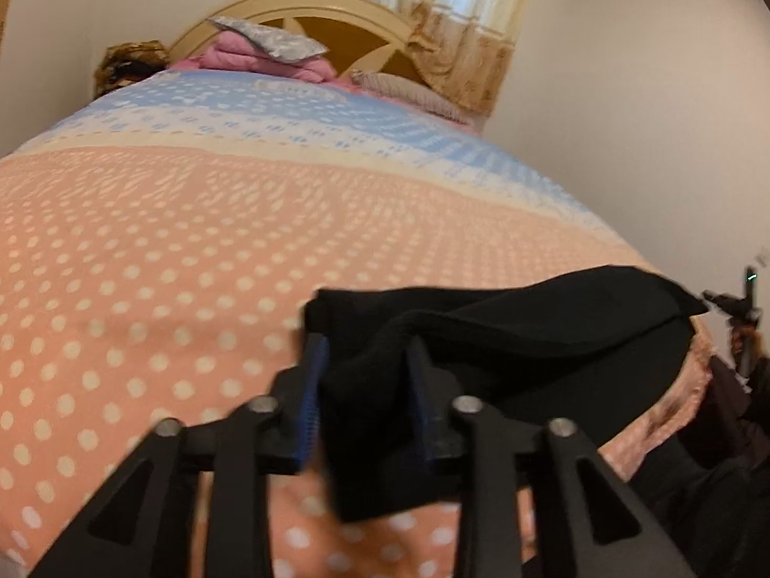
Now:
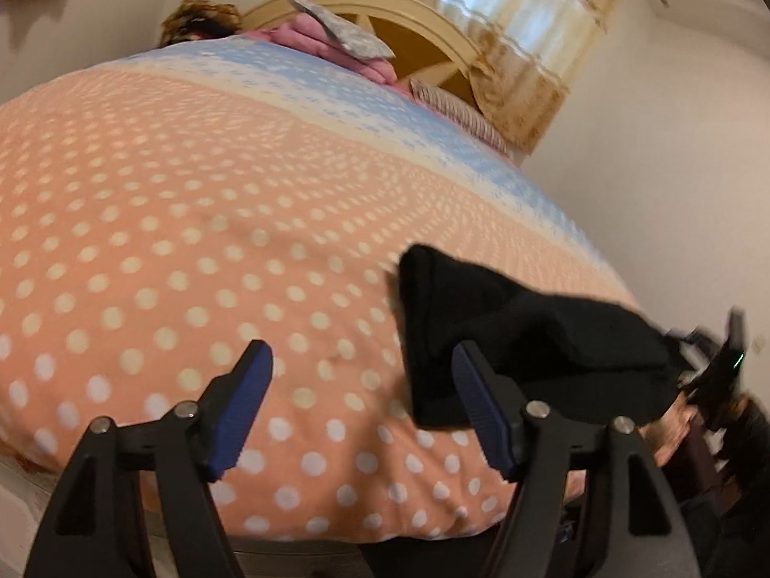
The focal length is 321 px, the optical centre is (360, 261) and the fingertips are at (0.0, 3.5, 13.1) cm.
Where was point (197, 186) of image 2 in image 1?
[78, 285]
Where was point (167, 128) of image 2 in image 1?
[60, 217]
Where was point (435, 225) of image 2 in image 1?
[368, 240]
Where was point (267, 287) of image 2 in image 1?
[149, 391]
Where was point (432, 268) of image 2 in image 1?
[330, 320]
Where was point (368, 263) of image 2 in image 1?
[270, 325]
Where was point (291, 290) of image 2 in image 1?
[176, 389]
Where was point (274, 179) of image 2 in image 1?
[162, 248]
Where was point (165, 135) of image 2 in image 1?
[57, 226]
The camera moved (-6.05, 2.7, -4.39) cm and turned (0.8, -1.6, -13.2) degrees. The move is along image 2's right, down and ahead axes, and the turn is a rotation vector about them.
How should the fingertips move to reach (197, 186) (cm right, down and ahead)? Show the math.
Match in image 1: (78, 285)
Lens distortion: too large to triangulate
Estimated depth ≈ 19.2 cm
Right of the camera ≈ -11.0 cm
Down from the camera ≈ -5.0 cm
Offset = (right, down, depth) - fingertips = (-11.0, -5.0, 19.2) - (0.0, 3.5, 13.1) = (-11.0, -8.5, 6.1) cm
If I closed now, would that point be between the fingertips? no
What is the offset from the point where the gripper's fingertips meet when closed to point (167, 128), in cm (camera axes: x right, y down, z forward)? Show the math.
Match in image 1: (60, 217)
Lens distortion: too large to triangulate
Estimated depth ≈ 23.0 cm
Right of the camera ≈ -17.2 cm
Down from the camera ≈ -11.8 cm
Offset = (right, down, depth) - fingertips = (-17.2, -11.8, 23.0) - (0.0, 3.5, 13.1) = (-17.2, -15.3, 9.9) cm
If I closed now, would that point be between the fingertips? no
